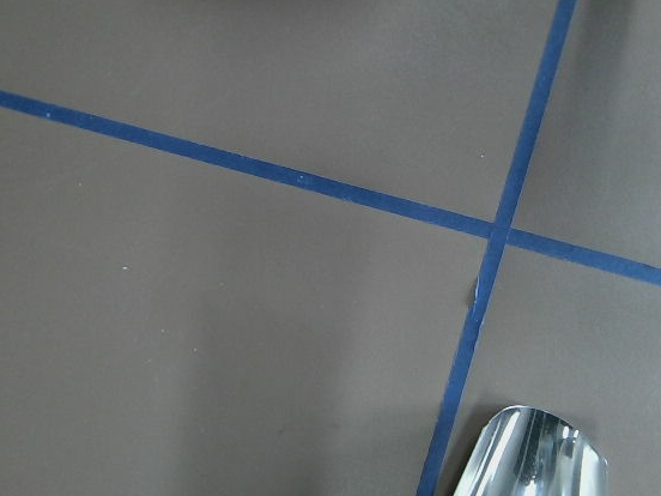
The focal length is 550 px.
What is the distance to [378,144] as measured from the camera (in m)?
0.332

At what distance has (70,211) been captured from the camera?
34.8 cm

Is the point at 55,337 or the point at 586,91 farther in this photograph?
the point at 55,337

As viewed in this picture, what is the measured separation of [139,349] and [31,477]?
107 mm

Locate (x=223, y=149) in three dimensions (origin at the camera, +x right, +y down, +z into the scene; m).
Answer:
(-0.065, -0.060, 0.340)

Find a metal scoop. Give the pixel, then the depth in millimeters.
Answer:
(528, 484), 310 millimeters

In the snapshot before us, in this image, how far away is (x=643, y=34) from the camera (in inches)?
12.61

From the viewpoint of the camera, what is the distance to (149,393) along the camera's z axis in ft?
1.122

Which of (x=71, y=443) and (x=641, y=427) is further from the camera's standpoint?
(x=71, y=443)

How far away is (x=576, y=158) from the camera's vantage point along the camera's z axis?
32.2 centimetres

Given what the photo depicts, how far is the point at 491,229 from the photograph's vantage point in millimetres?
326

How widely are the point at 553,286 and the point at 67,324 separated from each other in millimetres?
297

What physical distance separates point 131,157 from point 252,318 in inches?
4.88

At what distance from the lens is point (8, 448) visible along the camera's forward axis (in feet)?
1.143

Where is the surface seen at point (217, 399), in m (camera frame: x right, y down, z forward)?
(-0.069, 0.093, 0.339)

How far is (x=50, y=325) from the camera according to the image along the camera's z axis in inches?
13.69

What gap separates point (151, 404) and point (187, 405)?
0.023 meters
